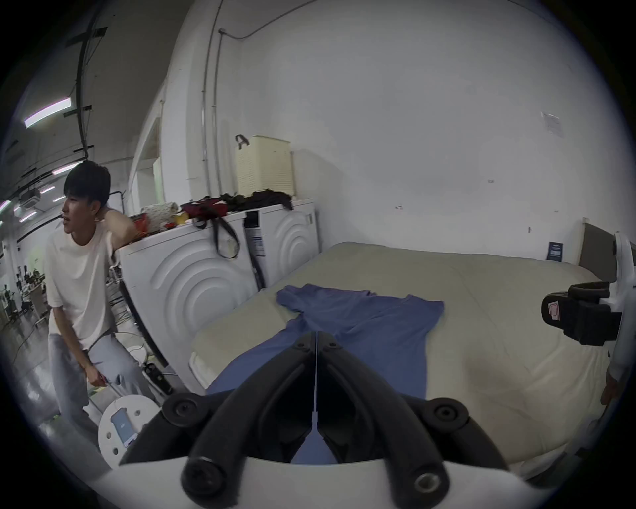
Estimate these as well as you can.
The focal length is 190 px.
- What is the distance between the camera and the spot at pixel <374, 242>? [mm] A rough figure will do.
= 1324
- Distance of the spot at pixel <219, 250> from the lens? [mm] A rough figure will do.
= 698
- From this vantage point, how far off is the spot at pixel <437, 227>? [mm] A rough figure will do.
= 1063
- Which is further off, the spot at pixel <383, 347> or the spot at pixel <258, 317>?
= spot at pixel <258, 317>
